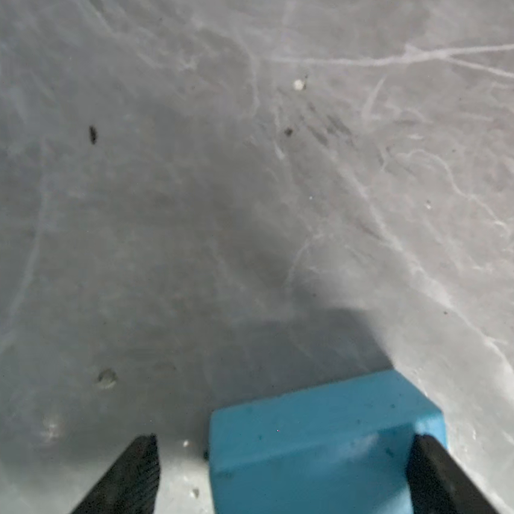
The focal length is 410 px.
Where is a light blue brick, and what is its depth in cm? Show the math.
Pixel: (307, 452)
Edge pixels: (213, 503), (407, 457)
Apparent size = √((407 − 213)² + (503 − 457)²) = 199 px
Physical size ≈ 4.4 cm
Depth = focal length × physical size ÷ apparent size = 410 × 4.4 ÷ 199 = 9.1 cm
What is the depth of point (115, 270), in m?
0.11
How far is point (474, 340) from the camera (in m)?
0.13
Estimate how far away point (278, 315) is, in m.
0.12
